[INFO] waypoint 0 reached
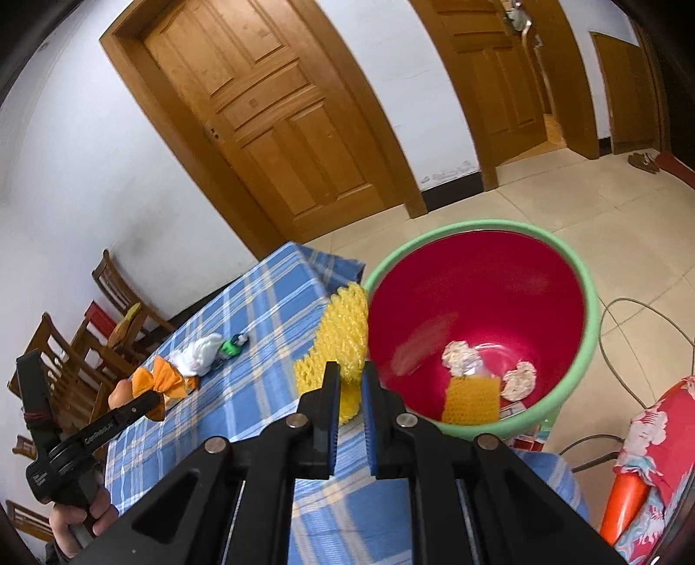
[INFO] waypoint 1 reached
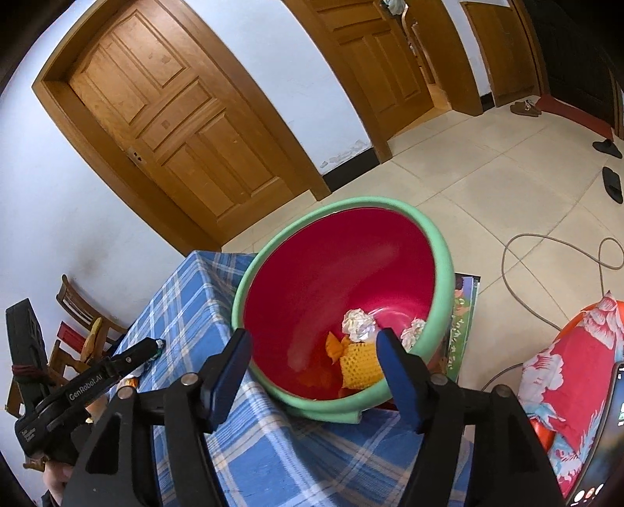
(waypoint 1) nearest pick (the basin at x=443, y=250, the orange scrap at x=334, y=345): The basin.
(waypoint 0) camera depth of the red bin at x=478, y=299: 359 mm.
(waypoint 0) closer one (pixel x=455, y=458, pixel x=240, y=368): Pixel x=455, y=458.
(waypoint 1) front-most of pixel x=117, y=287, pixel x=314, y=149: Pixel x=314, y=149.
